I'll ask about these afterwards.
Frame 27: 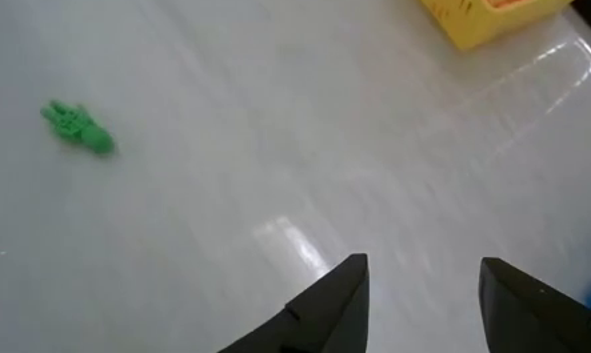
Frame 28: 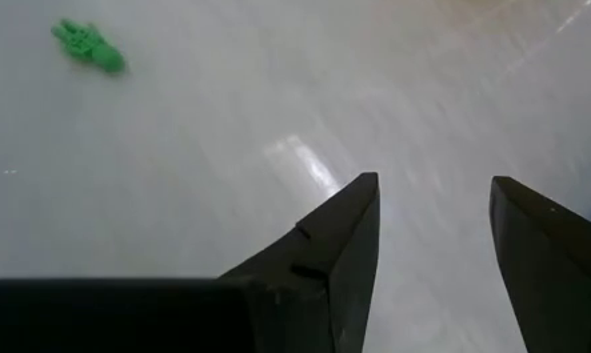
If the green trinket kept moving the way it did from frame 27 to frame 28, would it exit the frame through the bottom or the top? the top
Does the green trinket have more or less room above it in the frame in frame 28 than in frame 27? less
